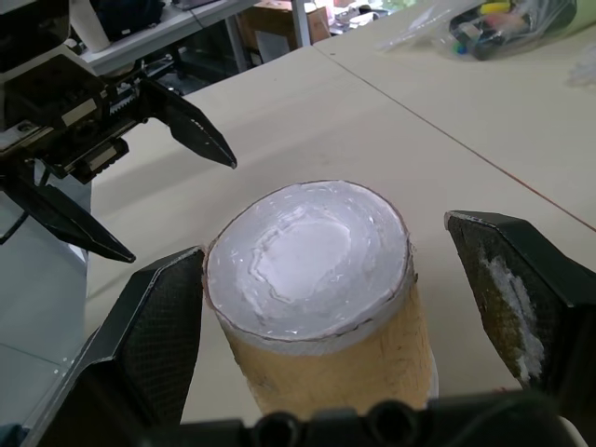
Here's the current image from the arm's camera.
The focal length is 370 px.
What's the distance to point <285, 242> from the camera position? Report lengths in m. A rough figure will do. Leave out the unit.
0.10
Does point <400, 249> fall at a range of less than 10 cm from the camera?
Yes.
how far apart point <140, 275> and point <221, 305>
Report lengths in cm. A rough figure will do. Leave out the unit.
2
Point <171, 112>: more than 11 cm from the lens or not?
Yes.
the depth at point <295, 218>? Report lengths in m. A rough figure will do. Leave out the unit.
0.10
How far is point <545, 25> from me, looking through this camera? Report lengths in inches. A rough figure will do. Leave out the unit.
16
